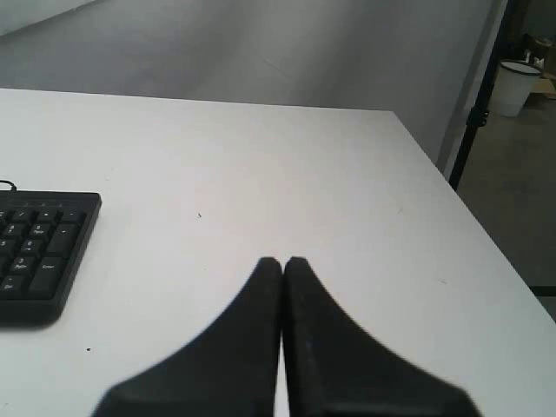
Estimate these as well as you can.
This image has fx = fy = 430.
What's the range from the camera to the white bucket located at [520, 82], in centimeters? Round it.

About 254 cm from the camera.

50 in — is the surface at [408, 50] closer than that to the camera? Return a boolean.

True

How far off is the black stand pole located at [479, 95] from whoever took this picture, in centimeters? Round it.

About 79 cm from the camera.

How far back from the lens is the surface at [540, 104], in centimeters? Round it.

Estimated at 292 cm.

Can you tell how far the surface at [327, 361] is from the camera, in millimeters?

Around 66 mm.

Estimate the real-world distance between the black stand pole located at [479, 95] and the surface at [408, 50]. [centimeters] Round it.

About 15 cm apart.

